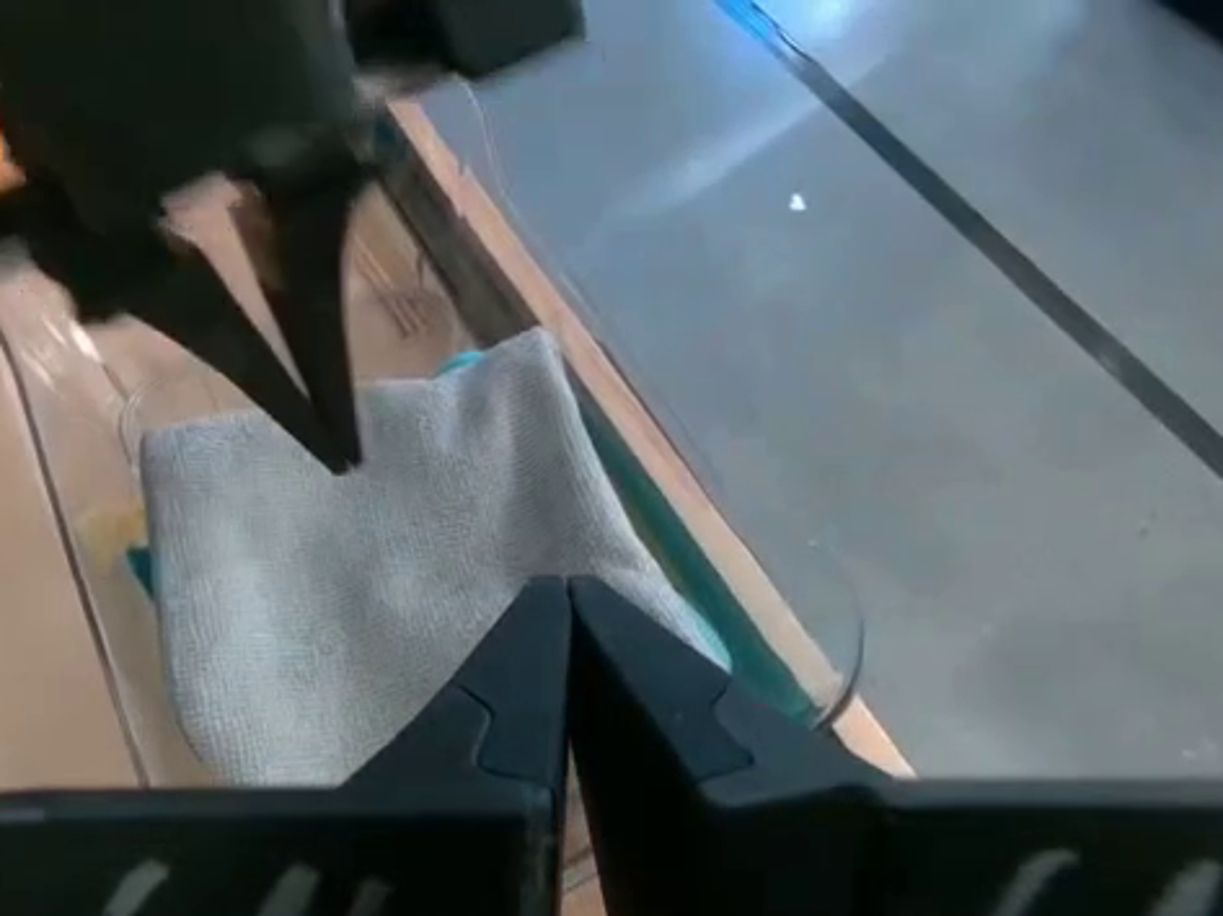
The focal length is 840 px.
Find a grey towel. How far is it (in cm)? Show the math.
Pixel: (389, 583)
Edges: (159, 630), (618, 496)
Size in pixels = sqrt((618 - 159)^2 + (630 - 496)^2) = 478 px
True size ≈ 13.9 cm
Depth = focal length * true size / size in pixels = 840 * 13.9 / 478 = 24.4 cm
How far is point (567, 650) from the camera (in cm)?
8.3
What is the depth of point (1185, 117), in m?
1.875
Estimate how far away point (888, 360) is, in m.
1.487
